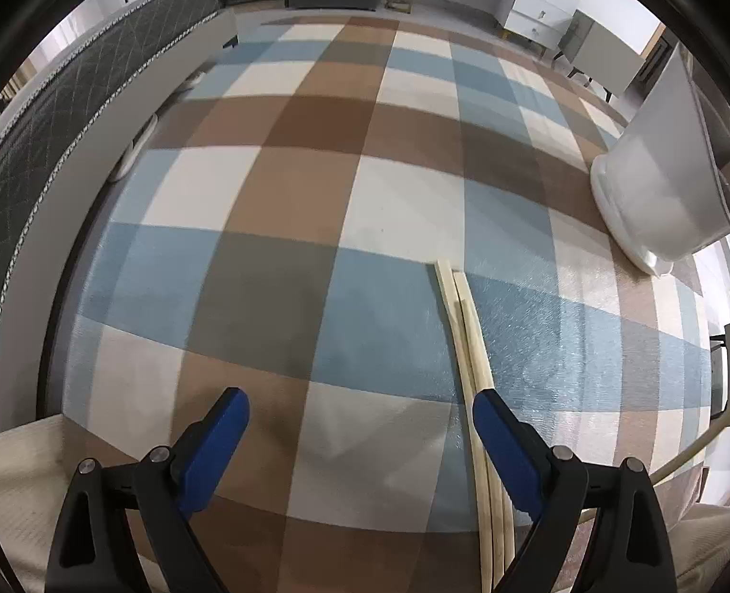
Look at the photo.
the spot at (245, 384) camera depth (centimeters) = 11.6
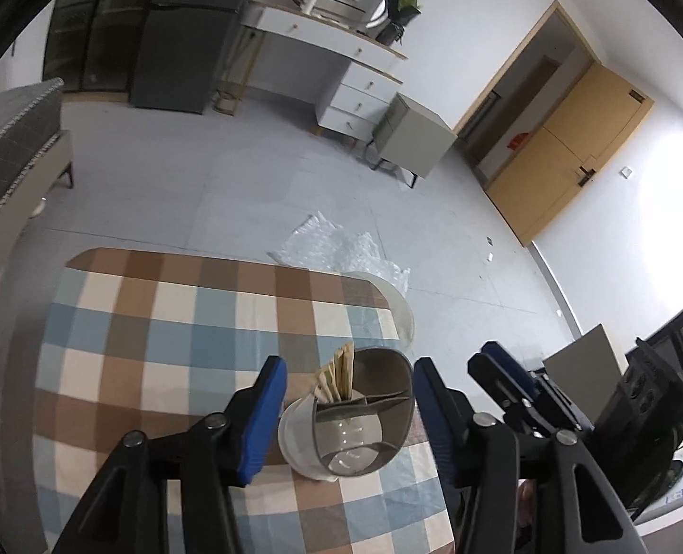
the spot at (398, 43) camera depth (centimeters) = 149.3
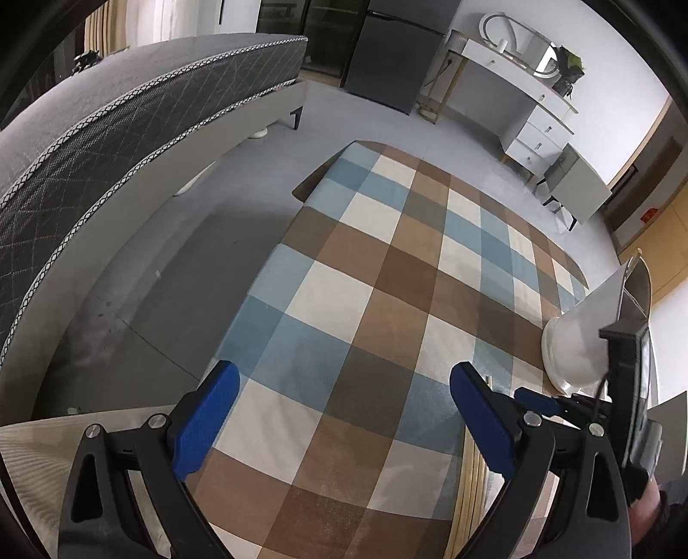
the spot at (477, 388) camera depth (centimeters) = 8.7
